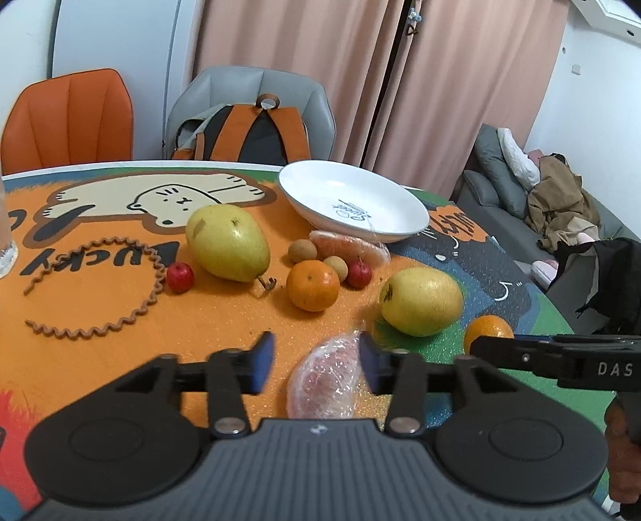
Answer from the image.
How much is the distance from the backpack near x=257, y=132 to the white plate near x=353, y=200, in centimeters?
39.5 cm
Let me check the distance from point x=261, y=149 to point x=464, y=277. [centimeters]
53.8 cm
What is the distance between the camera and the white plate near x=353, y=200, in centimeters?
42.6 cm
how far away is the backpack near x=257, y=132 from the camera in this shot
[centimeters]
67.3 cm
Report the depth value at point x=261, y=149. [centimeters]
66.5 cm
